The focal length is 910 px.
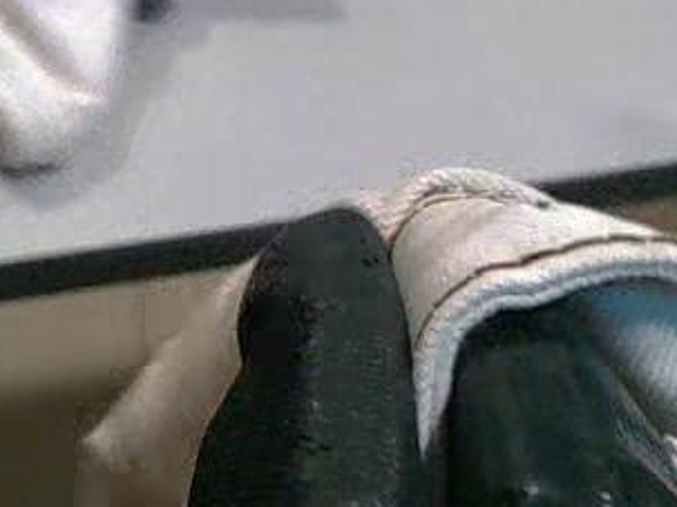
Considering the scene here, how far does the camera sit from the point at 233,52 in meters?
0.314

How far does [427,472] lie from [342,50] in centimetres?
26.7

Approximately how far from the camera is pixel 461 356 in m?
0.068

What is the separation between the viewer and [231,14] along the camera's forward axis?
0.333 meters

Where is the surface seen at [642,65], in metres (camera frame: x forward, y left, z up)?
(0.308, -0.104, 0.064)

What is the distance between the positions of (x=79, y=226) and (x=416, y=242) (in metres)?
0.186

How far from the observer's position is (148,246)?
0.248m

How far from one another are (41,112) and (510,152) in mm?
137

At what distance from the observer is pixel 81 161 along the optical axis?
270 millimetres

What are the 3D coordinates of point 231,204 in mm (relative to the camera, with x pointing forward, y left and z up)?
(257, 30, 14)

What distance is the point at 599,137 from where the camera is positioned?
27.9 cm

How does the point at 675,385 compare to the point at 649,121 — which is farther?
the point at 649,121

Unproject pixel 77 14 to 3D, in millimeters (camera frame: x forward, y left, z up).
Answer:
(265, 78, 71)

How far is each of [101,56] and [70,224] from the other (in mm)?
54

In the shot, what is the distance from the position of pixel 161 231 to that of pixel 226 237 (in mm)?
18

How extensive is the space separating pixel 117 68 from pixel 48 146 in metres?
0.060

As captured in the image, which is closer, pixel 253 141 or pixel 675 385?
pixel 675 385

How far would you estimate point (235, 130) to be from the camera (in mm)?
281

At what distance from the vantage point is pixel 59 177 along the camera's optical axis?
0.868 ft

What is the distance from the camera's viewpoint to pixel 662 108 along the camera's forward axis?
0.290 m
